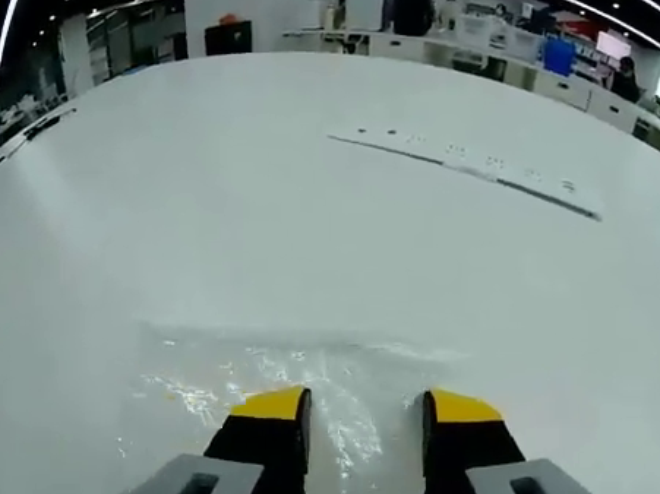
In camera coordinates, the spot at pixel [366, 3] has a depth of 154.8 centimeters.
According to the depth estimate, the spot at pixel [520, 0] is 319.4 centimeters from the camera.
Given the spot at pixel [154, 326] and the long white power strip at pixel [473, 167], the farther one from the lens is the long white power strip at pixel [473, 167].
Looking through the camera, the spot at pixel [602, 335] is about 13.0 centimeters away.
